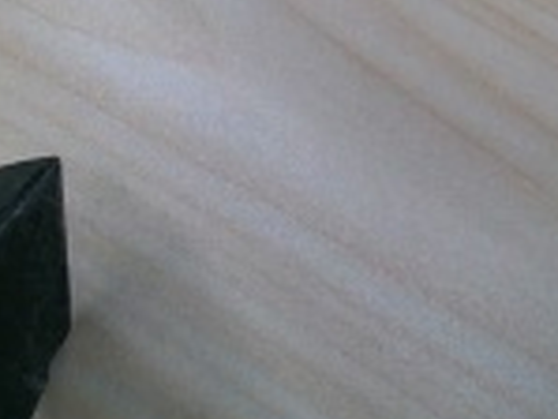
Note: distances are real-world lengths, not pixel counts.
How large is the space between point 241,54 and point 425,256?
4.2 centimetres

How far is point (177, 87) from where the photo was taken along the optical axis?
123 mm

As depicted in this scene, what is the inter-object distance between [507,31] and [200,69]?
0.05 m

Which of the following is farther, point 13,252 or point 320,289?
point 320,289

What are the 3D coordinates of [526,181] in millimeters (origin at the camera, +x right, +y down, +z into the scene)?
(35, -4, 116)

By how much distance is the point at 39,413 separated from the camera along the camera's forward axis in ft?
0.34

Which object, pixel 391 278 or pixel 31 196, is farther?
pixel 391 278

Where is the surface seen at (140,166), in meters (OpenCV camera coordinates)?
(-0.020, -0.006, 0.118)

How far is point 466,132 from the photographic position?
0.390 ft

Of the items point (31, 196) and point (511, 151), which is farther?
point (511, 151)

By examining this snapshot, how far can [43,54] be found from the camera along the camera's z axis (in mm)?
125

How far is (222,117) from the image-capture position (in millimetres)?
120

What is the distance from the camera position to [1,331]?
0.244ft

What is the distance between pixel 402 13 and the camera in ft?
0.42

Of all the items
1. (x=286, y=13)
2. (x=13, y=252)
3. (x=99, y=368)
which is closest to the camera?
(x=13, y=252)

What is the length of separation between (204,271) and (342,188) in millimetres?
23

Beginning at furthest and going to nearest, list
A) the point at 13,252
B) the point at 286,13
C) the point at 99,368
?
the point at 286,13, the point at 99,368, the point at 13,252

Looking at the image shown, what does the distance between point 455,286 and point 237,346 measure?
3.0cm

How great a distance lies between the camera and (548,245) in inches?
4.40

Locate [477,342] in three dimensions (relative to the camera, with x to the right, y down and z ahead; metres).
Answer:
(0.026, 0.017, 0.106)

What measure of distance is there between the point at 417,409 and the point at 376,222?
0.03 metres

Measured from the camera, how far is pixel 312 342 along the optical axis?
0.11 m

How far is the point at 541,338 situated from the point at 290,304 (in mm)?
33
